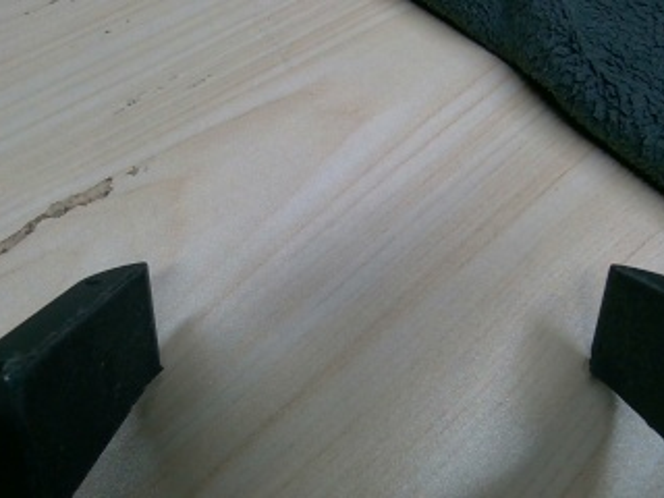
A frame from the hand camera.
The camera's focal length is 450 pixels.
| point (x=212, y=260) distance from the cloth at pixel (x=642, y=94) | 12.3 centimetres |
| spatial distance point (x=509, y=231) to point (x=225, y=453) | 8.2 centimetres |
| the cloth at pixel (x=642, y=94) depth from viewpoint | 12.2 centimetres |
